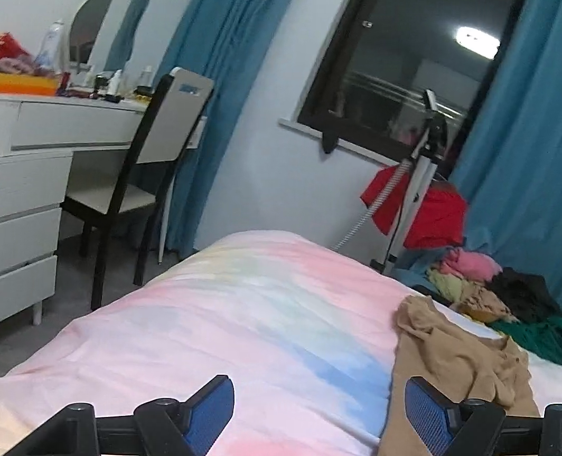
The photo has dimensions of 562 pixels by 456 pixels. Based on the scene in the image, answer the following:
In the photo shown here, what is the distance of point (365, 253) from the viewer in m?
1.817

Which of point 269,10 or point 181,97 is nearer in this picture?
point 181,97

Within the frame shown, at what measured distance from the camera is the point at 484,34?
164.8 centimetres

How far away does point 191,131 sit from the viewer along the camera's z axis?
59.51 inches

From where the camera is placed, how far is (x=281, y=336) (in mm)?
471

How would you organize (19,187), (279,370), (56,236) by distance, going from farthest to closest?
(56,236) > (19,187) > (279,370)

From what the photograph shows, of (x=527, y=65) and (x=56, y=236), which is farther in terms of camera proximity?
(x=527, y=65)

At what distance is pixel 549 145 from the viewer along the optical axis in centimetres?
145.4

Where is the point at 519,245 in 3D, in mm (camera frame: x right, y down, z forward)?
(1106, 49, 1602)

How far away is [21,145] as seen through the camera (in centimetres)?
87.2

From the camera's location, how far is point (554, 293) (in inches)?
62.07

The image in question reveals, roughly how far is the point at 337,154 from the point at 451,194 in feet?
2.052

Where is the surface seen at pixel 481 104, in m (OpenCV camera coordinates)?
(0.948, -0.641, 1.680)

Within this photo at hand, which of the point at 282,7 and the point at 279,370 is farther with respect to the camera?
the point at 282,7

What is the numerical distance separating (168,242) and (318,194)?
81.1 centimetres

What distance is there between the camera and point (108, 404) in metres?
0.280

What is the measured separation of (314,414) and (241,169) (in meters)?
1.712

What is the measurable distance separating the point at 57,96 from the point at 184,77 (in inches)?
16.71

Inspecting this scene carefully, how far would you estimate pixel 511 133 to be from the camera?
1484 mm

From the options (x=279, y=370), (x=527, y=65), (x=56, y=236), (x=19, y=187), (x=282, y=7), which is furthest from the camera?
(x=282, y=7)

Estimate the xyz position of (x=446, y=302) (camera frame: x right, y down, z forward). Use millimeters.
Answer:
(619, 270, 1370)

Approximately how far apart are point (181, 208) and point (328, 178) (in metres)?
0.748

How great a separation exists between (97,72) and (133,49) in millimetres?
239
